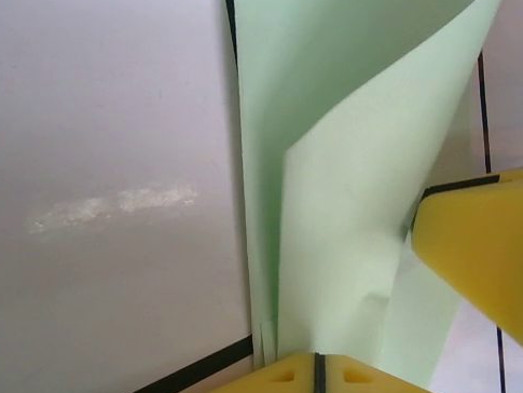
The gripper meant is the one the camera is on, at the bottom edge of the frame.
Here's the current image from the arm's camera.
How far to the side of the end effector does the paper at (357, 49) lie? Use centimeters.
Right: 0.9 cm

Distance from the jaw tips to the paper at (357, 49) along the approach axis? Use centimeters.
4.3 cm

